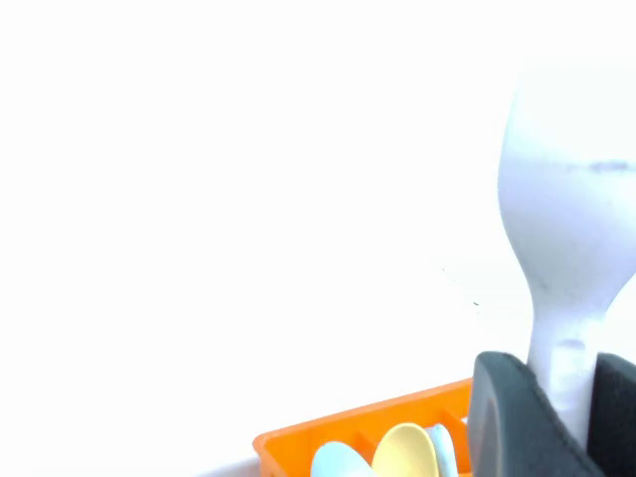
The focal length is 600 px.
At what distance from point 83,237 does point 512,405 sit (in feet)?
1.057

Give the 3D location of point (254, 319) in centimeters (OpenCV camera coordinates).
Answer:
(-4.0, 5.0, 40.6)

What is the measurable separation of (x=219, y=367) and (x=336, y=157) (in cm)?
16.5

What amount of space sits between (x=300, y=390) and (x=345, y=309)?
6.5cm

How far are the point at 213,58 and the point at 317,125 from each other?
8.2 cm

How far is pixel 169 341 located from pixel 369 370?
5.81 inches

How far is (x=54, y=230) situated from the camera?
358 mm

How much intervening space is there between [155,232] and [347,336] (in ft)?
0.508

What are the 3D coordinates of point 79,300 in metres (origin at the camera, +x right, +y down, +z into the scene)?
(-0.142, 0.033, 0.365)

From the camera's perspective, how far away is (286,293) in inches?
16.29

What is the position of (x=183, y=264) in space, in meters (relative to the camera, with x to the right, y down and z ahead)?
(-0.084, 0.012, 0.386)

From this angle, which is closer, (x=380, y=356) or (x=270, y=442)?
(x=270, y=442)

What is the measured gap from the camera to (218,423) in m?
0.400

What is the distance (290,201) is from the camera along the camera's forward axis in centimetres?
41.0

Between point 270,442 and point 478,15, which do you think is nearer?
point 270,442

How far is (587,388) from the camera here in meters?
0.108

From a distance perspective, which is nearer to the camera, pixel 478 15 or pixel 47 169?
pixel 47 169

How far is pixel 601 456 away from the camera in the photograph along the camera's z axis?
0.343 ft

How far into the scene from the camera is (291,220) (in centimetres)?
41.2

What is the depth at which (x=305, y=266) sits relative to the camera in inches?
16.45

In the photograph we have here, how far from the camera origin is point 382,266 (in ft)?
1.447
